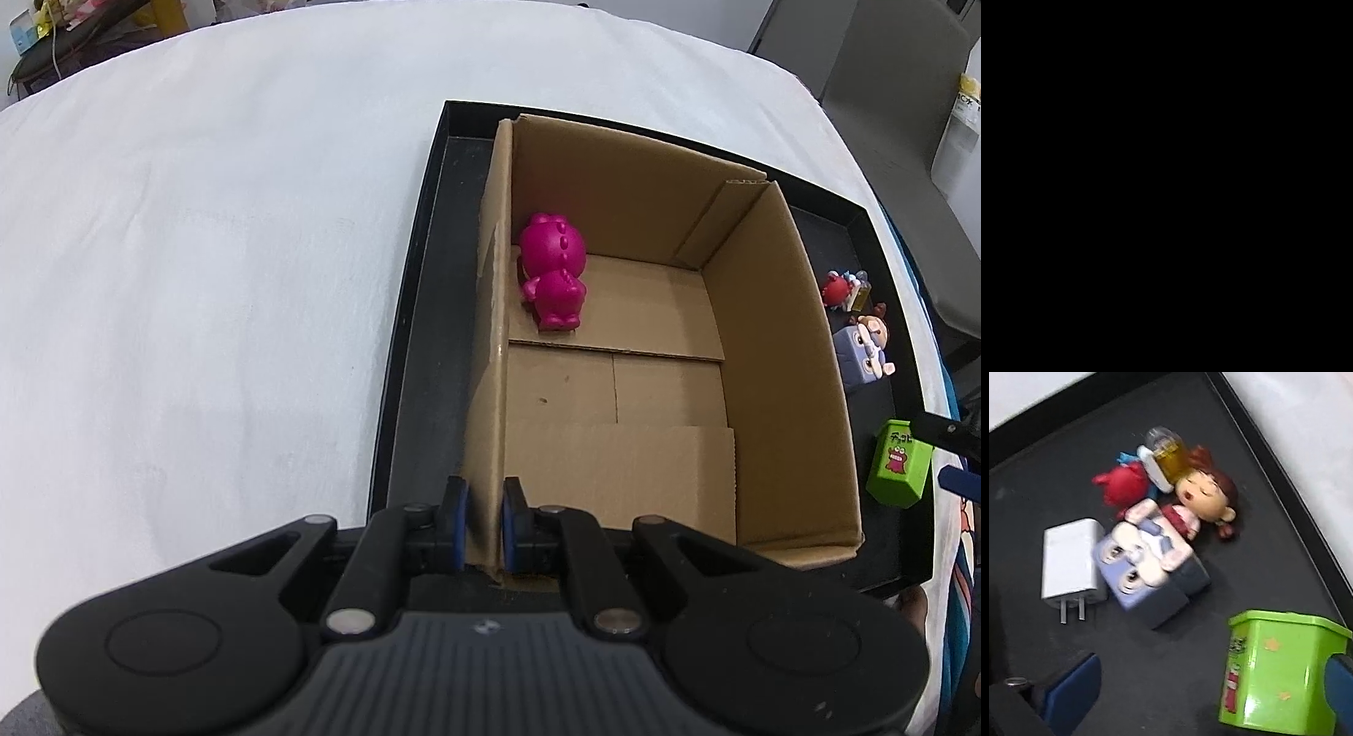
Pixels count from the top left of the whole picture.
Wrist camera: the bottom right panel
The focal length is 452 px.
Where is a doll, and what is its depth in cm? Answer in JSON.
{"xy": [1204, 506], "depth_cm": 23.6}
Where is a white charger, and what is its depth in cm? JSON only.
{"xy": [1071, 565], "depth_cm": 24.7}
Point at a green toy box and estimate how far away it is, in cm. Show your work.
Location: (1279, 672)
Edge pixels: (1278, 733), (1292, 611)
Span in pixels = sqrt((1292 - 1278)**2 + (733 - 611)**2) = 123 px
True span ~ 4.8 cm
Depth = focal length * true span / span in pixels = 452 * 4.8 / 123 = 17.6 cm
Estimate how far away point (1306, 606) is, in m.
0.224
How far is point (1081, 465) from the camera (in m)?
0.306
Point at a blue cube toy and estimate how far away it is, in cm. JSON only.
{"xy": [1153, 584], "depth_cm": 20.9}
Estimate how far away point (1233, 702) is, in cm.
17.5
